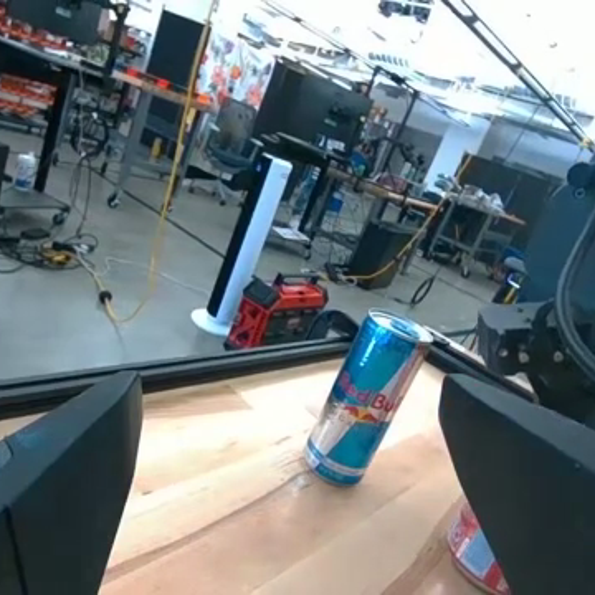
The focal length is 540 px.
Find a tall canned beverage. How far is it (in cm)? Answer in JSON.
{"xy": [392, 341], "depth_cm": 37.9}
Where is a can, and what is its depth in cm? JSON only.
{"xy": [28, 162], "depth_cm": 317.1}
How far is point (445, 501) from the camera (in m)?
0.453
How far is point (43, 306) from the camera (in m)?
2.297
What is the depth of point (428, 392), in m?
0.675
